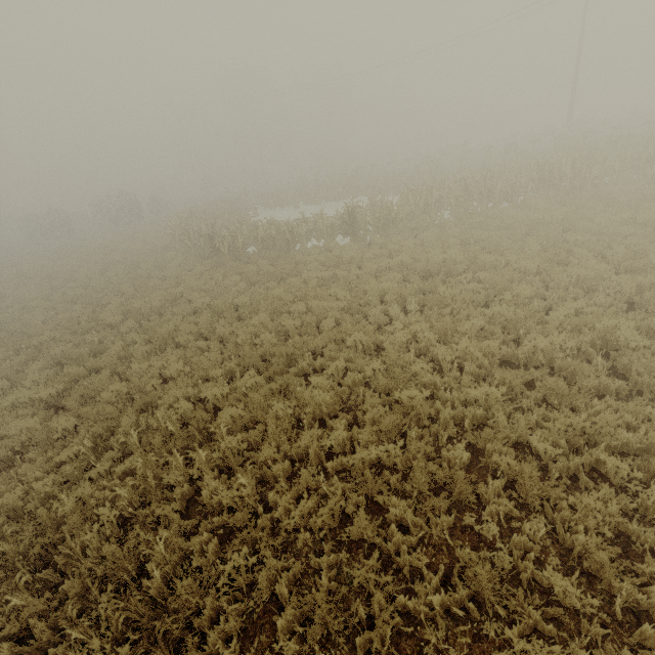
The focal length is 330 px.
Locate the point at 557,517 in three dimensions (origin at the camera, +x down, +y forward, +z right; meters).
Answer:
(2.50, 4.30, 3.02)

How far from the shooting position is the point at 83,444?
655cm

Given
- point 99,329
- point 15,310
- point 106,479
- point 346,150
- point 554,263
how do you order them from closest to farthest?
point 106,479, point 554,263, point 99,329, point 15,310, point 346,150

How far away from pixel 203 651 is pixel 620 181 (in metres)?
22.9

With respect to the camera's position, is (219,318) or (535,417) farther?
(219,318)

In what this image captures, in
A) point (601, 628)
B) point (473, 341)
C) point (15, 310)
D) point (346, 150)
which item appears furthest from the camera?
point (346, 150)

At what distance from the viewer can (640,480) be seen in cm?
434

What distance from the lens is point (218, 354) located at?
9.45 meters

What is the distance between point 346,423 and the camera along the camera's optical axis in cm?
629

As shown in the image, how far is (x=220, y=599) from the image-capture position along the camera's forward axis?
406cm

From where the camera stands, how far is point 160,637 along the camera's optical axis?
366 centimetres

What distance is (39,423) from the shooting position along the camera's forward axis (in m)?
7.64

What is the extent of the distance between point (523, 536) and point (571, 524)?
0.63 m

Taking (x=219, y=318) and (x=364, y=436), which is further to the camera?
(x=219, y=318)

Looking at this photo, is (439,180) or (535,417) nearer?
(535,417)

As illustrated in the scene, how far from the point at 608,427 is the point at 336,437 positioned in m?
4.16

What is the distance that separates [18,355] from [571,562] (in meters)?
17.1

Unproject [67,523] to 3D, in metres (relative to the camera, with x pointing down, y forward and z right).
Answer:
(3.20, 5.35, -4.25)

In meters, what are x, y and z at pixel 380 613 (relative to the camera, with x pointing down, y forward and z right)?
(3.38, 3.87, 0.62)

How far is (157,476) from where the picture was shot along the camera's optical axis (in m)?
6.11

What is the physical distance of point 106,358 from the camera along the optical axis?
9789mm

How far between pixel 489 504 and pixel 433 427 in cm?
151

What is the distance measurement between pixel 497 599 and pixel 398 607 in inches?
43.6
